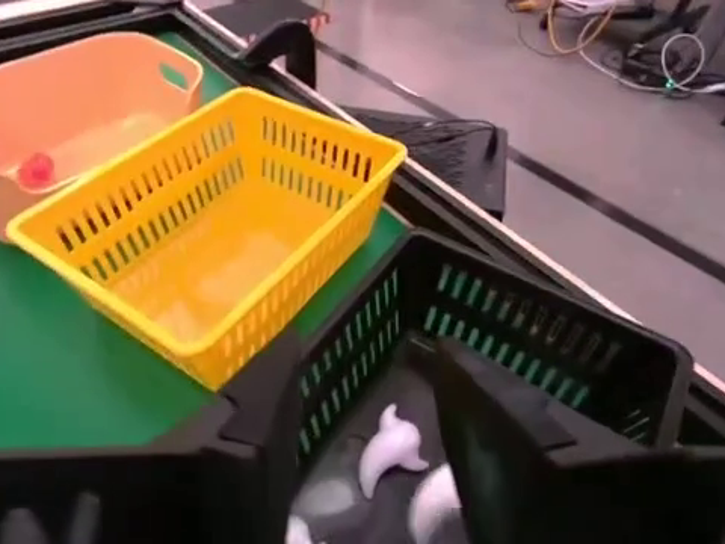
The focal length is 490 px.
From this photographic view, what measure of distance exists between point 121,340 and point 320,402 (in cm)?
10.3

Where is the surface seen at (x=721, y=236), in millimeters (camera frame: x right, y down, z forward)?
(1050, -104, 1520)

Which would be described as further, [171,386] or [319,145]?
[319,145]

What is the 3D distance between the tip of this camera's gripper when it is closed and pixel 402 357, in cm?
13.2

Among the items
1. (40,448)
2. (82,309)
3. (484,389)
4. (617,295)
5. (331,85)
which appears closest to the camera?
(484,389)

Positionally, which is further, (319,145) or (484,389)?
(319,145)

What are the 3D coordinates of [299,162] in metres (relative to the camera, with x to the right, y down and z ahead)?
(-0.037, -0.063, 0.281)

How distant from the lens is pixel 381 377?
0.232 meters

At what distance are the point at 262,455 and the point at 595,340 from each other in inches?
6.40

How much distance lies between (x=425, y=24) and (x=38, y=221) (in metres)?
2.751

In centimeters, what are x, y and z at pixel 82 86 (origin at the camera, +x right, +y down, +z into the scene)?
(-19.0, -12.5, 31.6)

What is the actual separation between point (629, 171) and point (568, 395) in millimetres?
1764

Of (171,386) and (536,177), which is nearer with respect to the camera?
(171,386)

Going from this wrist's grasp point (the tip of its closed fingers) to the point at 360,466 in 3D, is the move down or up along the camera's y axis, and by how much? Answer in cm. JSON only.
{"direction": "down", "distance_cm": 6.3}

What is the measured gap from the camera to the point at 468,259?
20.3 centimetres

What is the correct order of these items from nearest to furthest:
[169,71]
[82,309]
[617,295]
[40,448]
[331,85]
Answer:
[40,448] < [82,309] < [169,71] < [617,295] < [331,85]

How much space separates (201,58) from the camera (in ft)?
1.395

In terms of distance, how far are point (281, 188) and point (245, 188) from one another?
24 millimetres

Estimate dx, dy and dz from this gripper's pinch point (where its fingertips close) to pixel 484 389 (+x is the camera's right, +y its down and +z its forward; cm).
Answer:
(1.7, 0.0, -3.1)

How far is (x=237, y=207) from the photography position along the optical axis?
0.959ft

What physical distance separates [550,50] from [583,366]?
259.5cm

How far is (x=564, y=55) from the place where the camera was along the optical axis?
93.41 inches

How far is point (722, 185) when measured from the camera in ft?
5.544

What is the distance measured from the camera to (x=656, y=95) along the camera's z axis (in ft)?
6.930

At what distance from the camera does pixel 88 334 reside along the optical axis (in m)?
0.224

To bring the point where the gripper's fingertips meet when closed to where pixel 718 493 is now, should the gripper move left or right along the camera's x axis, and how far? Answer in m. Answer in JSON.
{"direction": "right", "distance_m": 0.026}

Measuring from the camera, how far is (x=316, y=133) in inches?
10.47
